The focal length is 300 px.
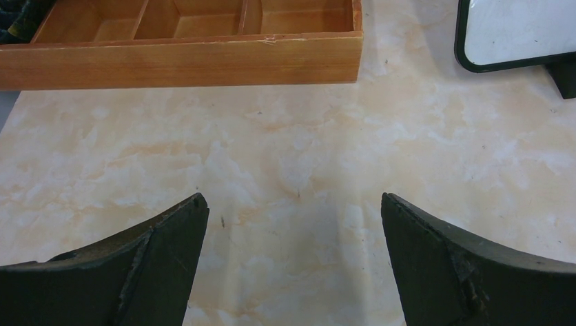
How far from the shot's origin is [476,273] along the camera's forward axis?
72 millimetres

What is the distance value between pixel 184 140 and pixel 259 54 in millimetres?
90

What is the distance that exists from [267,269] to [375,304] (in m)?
0.07

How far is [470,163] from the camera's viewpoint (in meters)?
0.20

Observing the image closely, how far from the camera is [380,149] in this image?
21.7cm

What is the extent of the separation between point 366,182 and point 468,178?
0.229 feet

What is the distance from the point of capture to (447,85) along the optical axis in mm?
235

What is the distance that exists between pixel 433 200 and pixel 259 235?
119 mm

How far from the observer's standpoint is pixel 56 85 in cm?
27.0

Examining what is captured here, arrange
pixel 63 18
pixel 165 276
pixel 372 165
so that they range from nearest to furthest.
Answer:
pixel 165 276, pixel 372 165, pixel 63 18

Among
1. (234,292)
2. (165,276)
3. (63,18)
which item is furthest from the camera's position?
(63,18)

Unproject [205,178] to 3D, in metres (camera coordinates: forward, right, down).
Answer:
(0.223, -0.061, 0.011)

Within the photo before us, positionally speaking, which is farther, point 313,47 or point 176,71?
point 176,71

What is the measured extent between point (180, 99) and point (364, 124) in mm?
157

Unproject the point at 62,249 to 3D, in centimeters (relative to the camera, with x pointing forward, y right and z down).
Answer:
(21.1, -16.0, 6.1)

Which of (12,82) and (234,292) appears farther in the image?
(12,82)

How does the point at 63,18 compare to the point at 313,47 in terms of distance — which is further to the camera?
the point at 63,18

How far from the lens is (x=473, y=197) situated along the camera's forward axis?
195mm

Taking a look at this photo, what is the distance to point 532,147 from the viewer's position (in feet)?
0.67

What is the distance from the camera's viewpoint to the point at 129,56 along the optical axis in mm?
231

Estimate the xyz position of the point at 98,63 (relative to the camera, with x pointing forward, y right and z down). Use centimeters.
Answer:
(24.1, -15.3, -8.0)

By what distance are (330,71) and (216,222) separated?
0.14 m

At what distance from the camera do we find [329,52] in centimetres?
21.7
